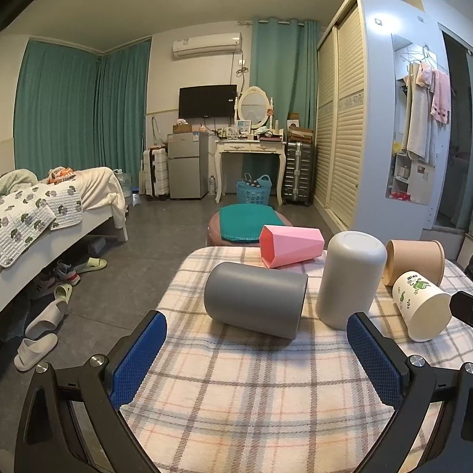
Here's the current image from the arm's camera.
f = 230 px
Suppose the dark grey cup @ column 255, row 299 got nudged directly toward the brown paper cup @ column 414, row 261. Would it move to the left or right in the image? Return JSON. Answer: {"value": "right"}
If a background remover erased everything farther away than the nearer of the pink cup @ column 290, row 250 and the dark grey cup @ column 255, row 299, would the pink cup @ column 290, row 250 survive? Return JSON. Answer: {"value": "no"}
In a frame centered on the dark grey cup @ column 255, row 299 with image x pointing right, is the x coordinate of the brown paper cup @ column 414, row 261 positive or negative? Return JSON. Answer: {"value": "positive"}
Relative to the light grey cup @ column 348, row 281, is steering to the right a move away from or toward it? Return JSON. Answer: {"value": "toward"}
